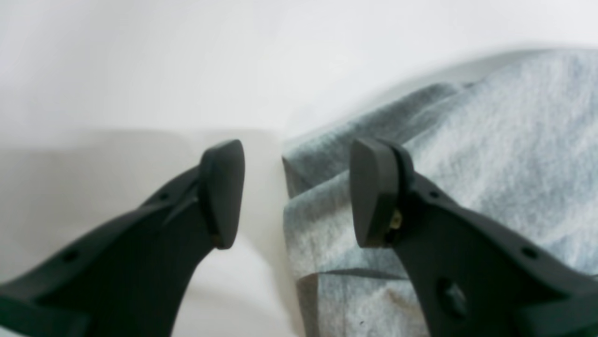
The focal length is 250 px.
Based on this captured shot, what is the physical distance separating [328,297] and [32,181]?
0.245 meters

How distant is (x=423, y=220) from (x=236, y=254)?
0.465 feet

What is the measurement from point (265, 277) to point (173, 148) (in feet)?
0.366

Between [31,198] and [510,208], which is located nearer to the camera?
[510,208]

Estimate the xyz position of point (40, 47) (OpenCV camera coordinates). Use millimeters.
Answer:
(-187, -88, 176)

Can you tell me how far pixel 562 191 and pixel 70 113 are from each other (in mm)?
324

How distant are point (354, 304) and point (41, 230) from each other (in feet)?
0.834

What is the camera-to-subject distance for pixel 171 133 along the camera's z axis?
0.571 ft

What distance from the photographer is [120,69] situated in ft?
0.564

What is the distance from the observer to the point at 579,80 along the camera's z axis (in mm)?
132

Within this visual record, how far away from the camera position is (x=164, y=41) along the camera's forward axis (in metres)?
0.164

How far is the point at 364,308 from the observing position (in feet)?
0.510

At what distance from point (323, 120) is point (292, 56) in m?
0.043

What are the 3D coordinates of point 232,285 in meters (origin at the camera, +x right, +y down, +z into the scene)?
(-0.052, 0.084, 0.186)

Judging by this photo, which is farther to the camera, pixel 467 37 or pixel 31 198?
pixel 31 198

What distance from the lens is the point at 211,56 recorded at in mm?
161

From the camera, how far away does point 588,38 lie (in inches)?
5.05

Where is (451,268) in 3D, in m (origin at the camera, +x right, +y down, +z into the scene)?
(0.040, 0.026, 0.069)

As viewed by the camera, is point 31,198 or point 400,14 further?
point 31,198

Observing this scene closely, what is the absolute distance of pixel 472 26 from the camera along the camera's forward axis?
136 millimetres

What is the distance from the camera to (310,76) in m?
0.153
